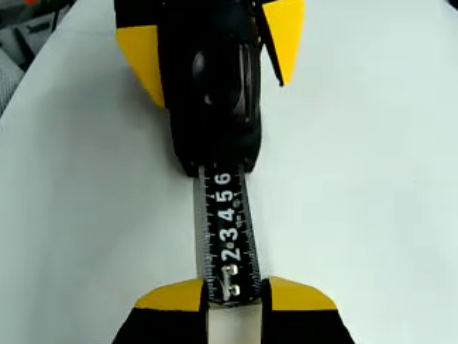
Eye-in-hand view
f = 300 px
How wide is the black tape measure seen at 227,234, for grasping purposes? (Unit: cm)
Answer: About 2.3 cm, judging by the image.
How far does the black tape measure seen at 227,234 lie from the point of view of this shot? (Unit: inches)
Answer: Depth: 5.2 in.
